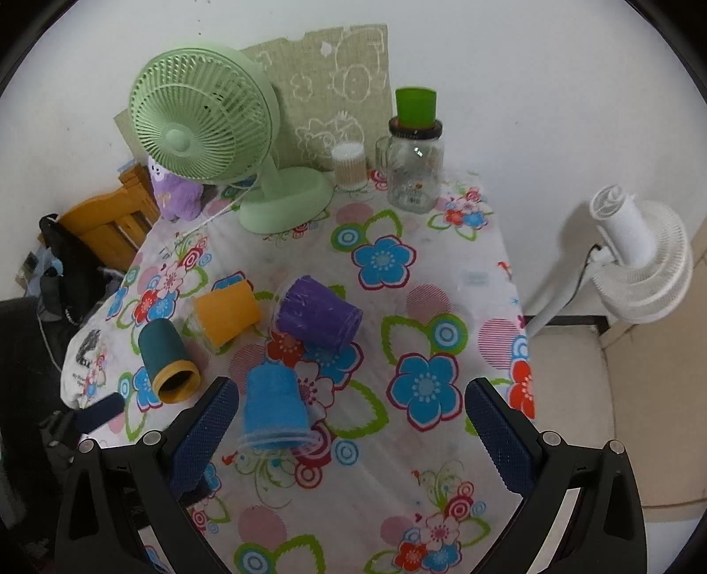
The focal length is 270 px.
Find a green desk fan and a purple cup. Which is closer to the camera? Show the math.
Green desk fan: at (204, 108), depth ~ 19.6 cm
Purple cup: at (313, 313), depth ~ 26.4 cm
Comparison: 19.6 < 26.4
Answer: green desk fan
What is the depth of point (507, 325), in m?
0.291
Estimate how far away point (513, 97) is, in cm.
30.6
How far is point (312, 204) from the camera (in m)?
0.425
